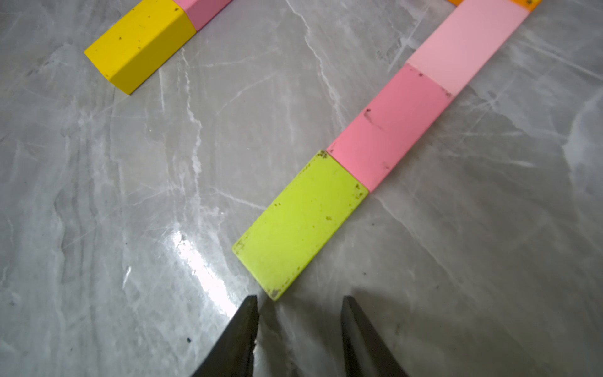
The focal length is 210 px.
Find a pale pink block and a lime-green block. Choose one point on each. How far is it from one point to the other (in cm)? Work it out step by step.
Pale pink block: at (466, 46), depth ~ 10.6 cm
Lime-green block: at (301, 225), depth ~ 9.5 cm
Difference in the image plane ~ 11.6 cm
Depth difference = 10.6 - 9.5 = 1.1 cm
Total distance = sqrt(difference in the image plane**2 + depth difference**2) = sqrt(11.6**2 + 1.1**2) = 11.7 cm
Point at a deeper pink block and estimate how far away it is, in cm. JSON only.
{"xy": [391, 127], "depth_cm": 10.1}
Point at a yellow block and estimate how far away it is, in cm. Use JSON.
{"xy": [140, 42], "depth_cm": 12.7}
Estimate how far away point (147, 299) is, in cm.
10.9
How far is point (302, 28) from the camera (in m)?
0.14
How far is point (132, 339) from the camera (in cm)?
10.5
